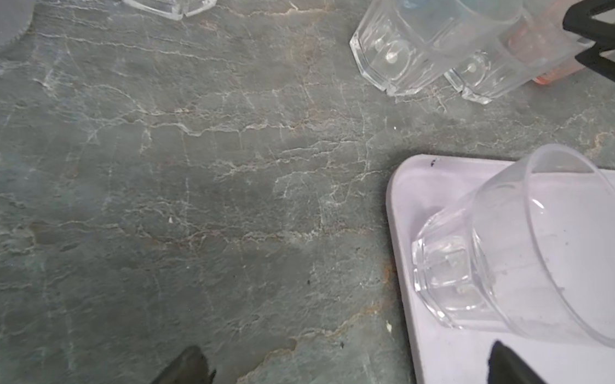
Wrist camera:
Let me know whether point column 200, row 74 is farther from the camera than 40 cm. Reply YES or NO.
NO
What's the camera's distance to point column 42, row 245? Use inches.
6.3
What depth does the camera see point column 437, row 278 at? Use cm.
19.3
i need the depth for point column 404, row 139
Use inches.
10.0
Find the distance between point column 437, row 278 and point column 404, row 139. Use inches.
3.9
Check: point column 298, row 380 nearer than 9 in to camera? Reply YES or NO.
YES
